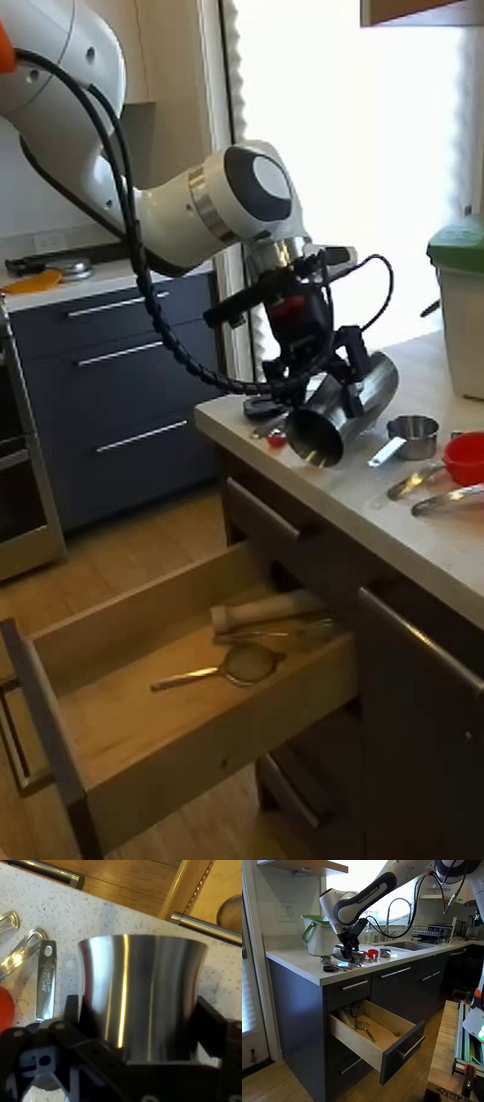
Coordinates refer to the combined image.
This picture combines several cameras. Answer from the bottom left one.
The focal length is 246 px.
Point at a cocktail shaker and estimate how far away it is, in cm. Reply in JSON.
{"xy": [139, 967], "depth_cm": 11.8}
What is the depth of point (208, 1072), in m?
0.092
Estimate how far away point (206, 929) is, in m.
0.239
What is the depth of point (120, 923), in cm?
20.2
